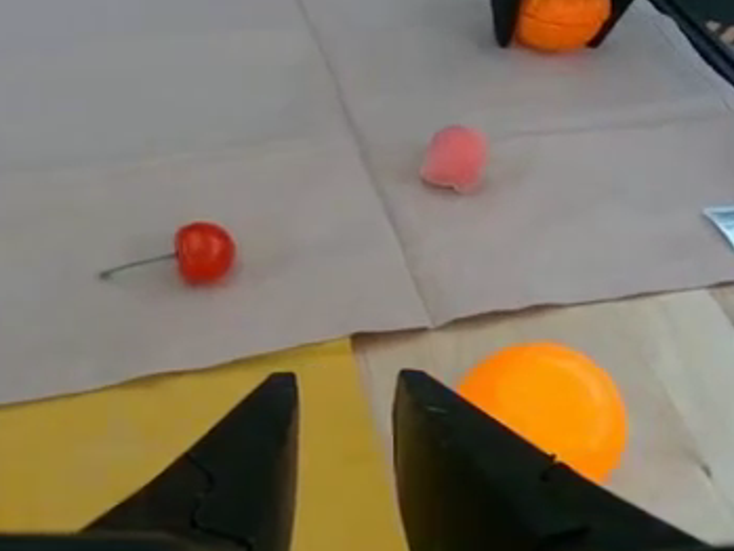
what depth is the surface at (459, 251) at
31.0 centimetres from the camera.

How much distance lies between the surface at (194, 287) and the surface at (377, 329), point to point?
Approximately 7.7 centimetres.

how about the surface at (87, 409), is it farther than 56 centimetres from the camera
Return a boolean.
False

Estimate the camera's range to the surface at (440, 152).
The depth is 32.2 centimetres.

Tell me how far into the scene the surface at (718, 76) sits, measured from the camera.
Looks like 43.0 centimetres.

The surface at (3, 333) — depth?
Roughly 24.7 centimetres from the viewpoint.

Estimate the distance between the camera and the surface at (194, 287).
Around 27.5 centimetres.

Report the point-to-point distance between the surface at (440, 152) and the surface at (3, 333).
Somewhere around 20.5 centimetres.

